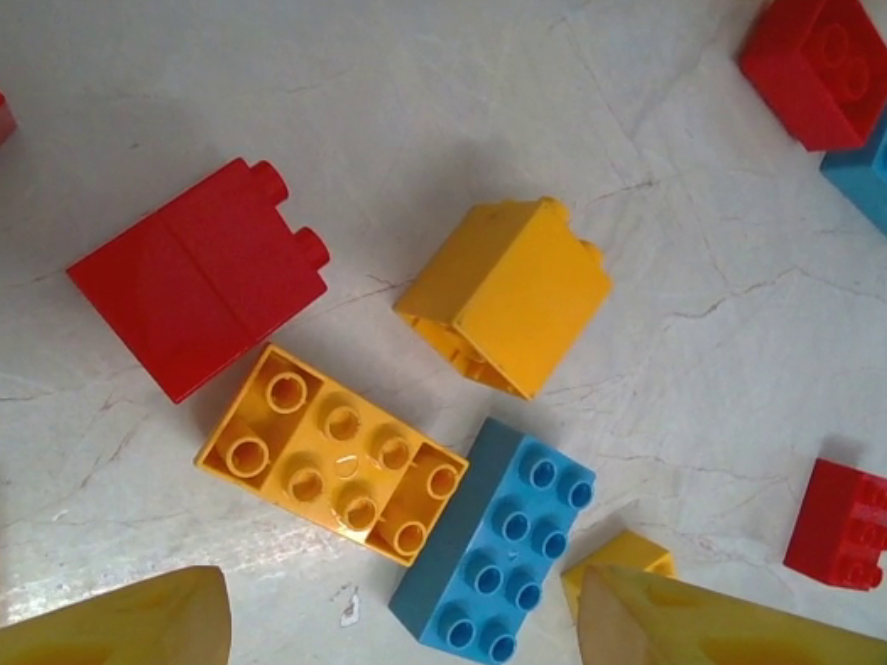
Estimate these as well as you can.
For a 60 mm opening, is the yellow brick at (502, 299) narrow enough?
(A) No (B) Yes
(B) Yes
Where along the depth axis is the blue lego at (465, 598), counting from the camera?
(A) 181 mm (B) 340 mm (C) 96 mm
(A) 181 mm
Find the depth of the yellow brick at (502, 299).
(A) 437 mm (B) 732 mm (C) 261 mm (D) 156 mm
(D) 156 mm
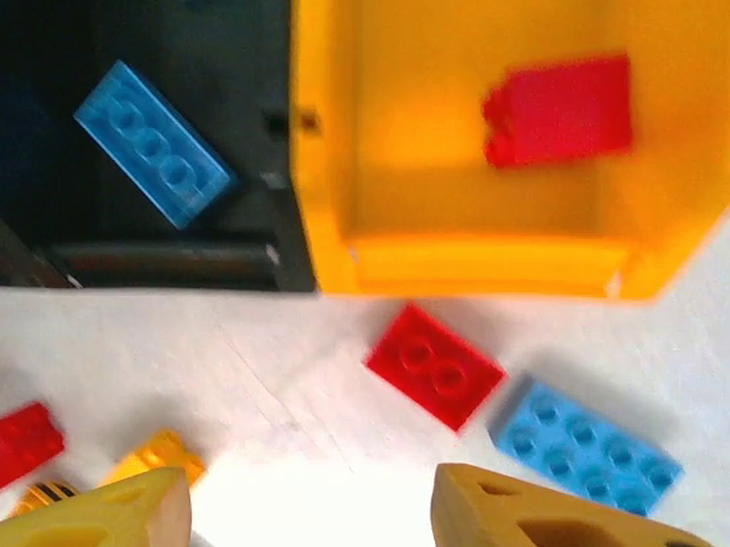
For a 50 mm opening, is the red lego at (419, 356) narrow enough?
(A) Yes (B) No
(A) Yes
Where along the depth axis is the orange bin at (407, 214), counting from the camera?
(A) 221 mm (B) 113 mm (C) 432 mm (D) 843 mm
(A) 221 mm
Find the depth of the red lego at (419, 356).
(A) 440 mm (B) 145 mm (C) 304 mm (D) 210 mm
(D) 210 mm
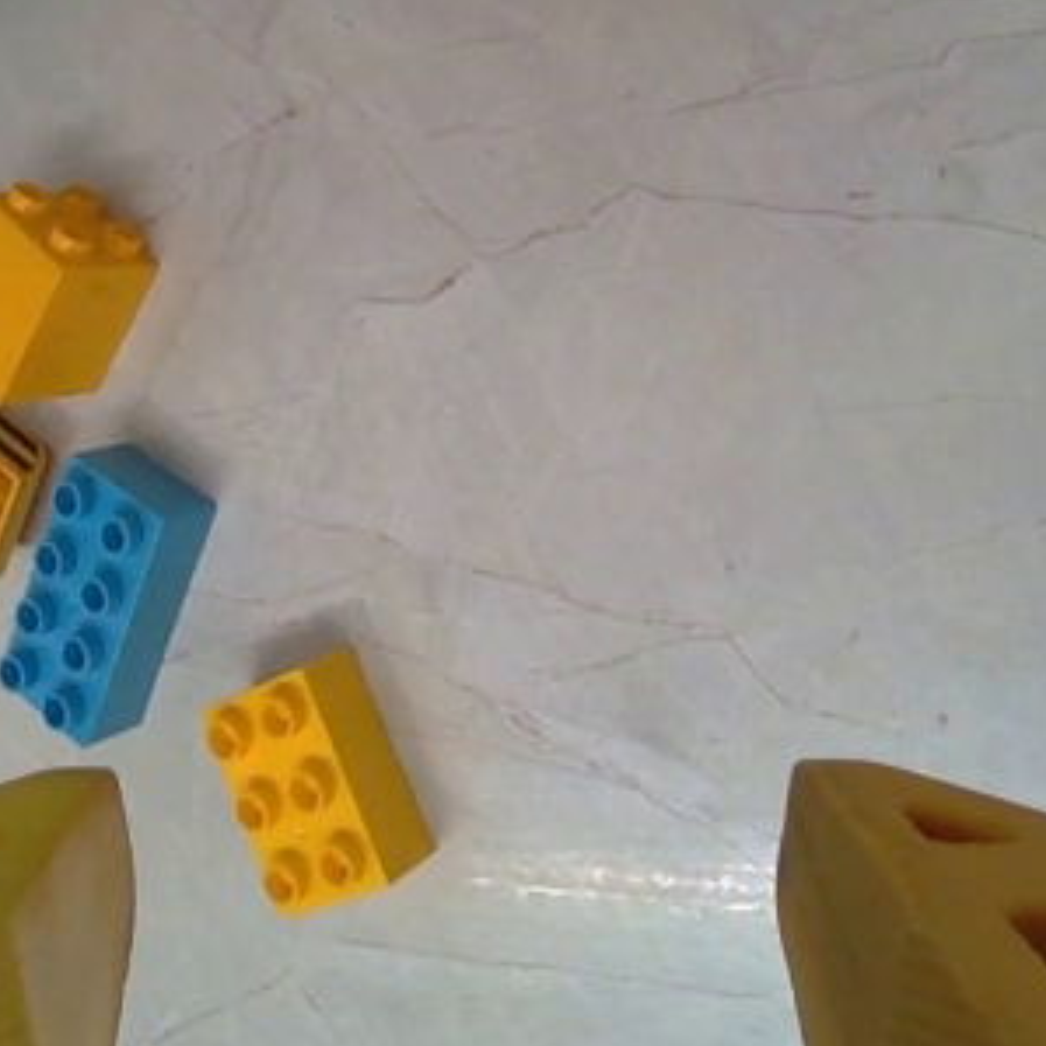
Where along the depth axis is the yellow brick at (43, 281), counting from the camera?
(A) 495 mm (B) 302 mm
(B) 302 mm
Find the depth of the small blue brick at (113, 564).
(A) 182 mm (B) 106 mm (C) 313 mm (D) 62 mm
(C) 313 mm
